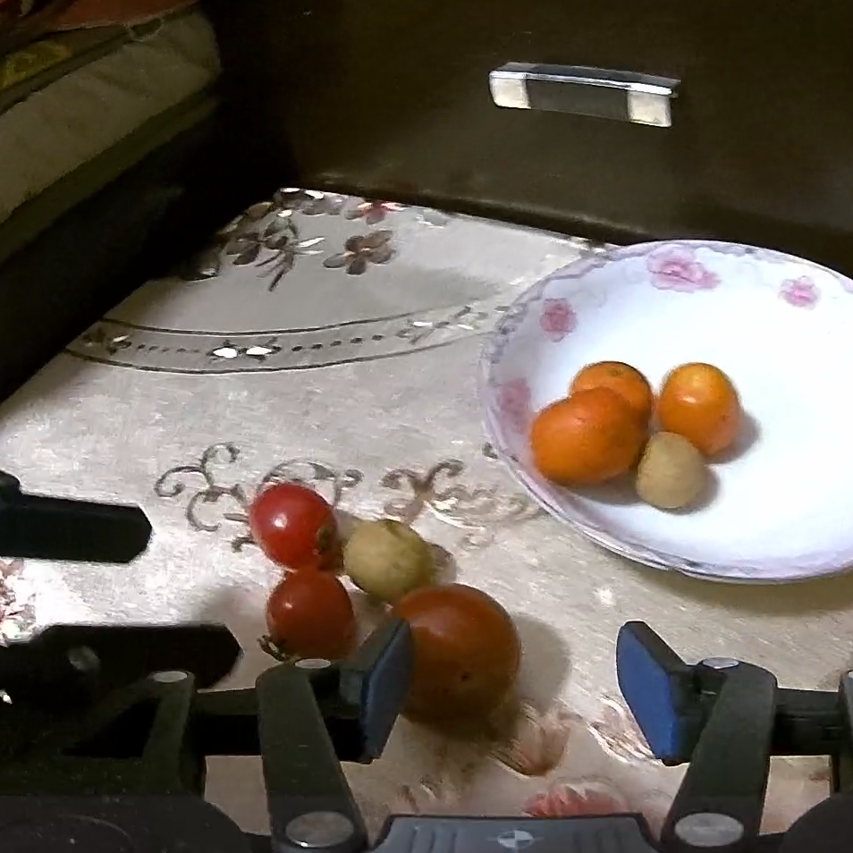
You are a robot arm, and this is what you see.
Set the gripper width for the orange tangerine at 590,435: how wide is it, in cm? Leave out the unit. 3.6
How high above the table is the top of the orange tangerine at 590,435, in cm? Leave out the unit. 4.2
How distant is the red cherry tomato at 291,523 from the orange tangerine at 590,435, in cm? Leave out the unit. 10.2
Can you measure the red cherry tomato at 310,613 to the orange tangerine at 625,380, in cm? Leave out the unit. 13.3
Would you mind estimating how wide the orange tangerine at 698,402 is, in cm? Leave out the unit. 3.0
